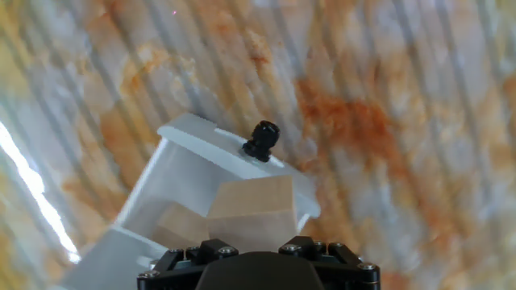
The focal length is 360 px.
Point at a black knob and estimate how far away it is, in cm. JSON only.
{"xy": [261, 138], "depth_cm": 34.0}
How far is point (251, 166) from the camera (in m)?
0.333
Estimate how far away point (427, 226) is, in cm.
44.8
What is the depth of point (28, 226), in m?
0.456
